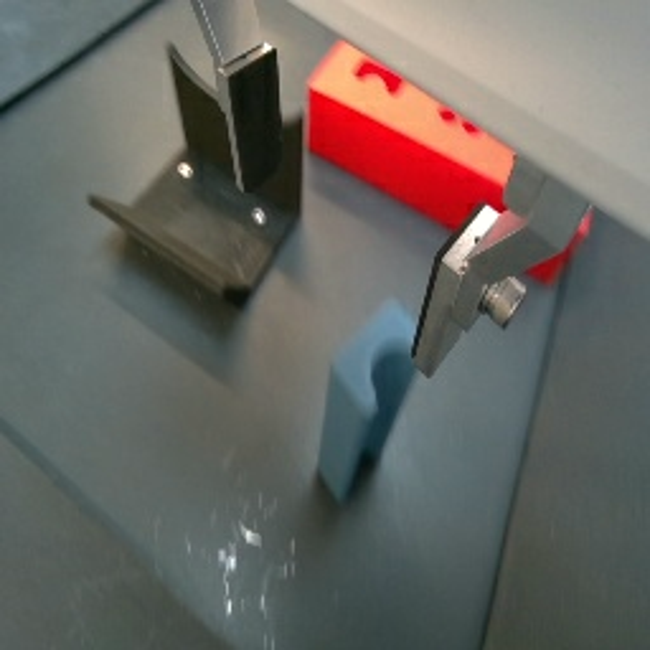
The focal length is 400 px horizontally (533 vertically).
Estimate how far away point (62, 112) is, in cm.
37.5
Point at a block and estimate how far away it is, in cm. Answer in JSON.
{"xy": [351, 425], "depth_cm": 17.2}
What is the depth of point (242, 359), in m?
0.28
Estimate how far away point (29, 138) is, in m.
0.36
